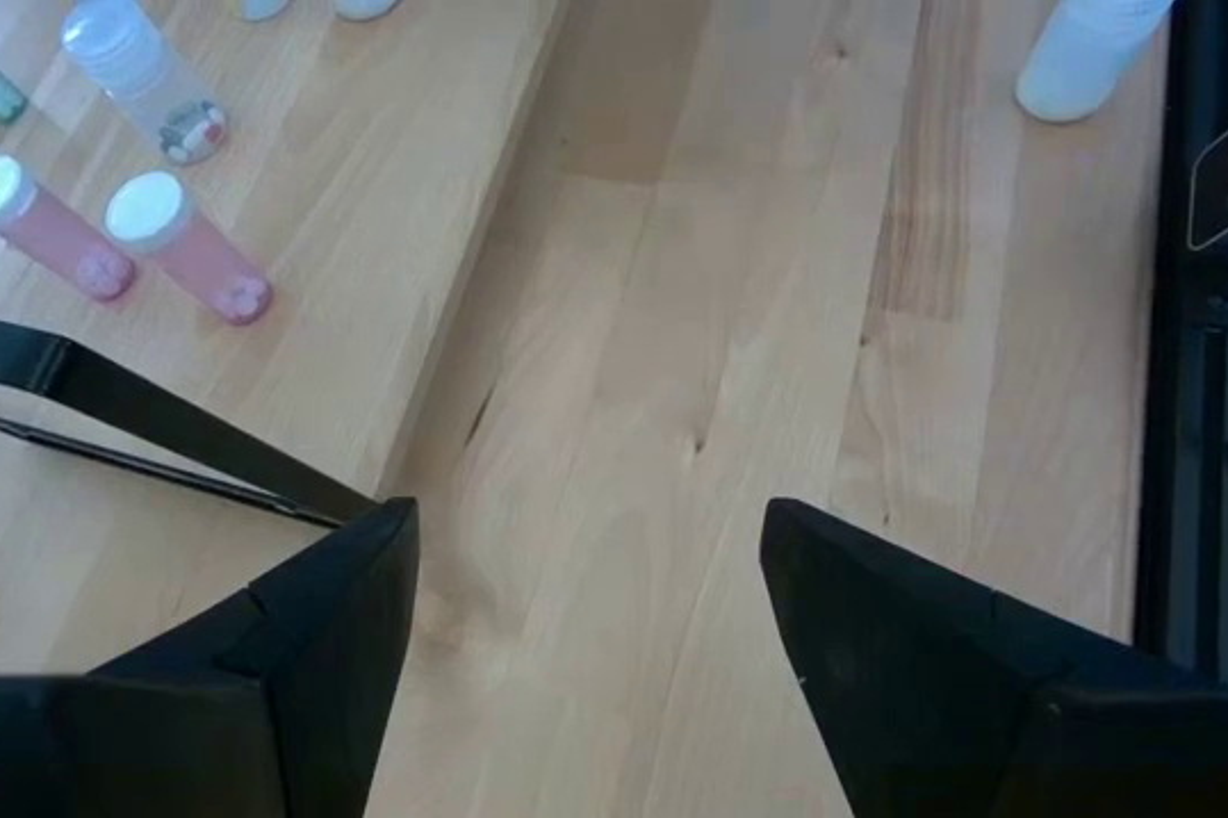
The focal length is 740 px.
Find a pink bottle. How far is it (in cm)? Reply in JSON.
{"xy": [1, 201], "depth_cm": 25.0}
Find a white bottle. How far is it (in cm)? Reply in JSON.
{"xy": [117, 44], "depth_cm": 27.3}
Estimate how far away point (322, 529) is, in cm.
29.7
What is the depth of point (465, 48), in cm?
31.7
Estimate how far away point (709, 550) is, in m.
0.266
